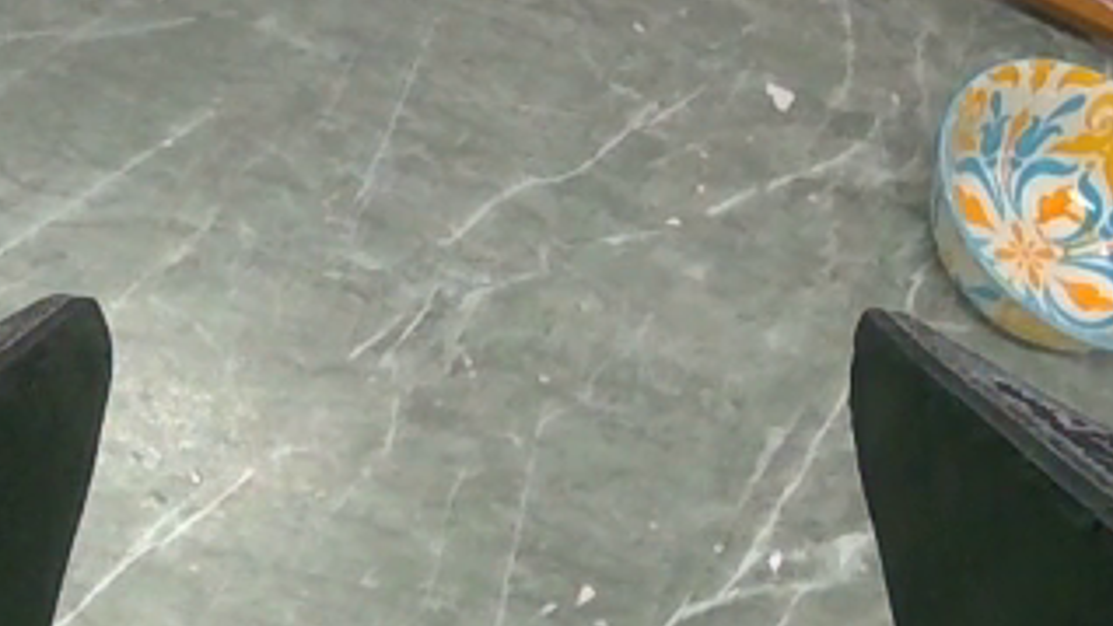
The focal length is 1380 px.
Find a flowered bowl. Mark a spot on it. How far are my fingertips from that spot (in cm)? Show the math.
Where the fingertips would meet: pixel (497, 339), depth: about 14.9 cm
Flowered bowl: pixel (1086, 229), depth: about 53.8 cm
Ahead = object depth - fingertip depth = 53.8 - 14.9 = 38.9 cm
Right of the fingertips: about 23.5 cm
Down from the fingertips: about 0.6 cm
Distance = sqrt(ahead^2 + right^2 + down^2) = sqrt(38.9^2 + 23.5^2 + 0.6^2) = 45.5 cm
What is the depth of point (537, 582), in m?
0.423
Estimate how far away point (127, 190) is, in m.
0.456
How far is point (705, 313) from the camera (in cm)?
48.9
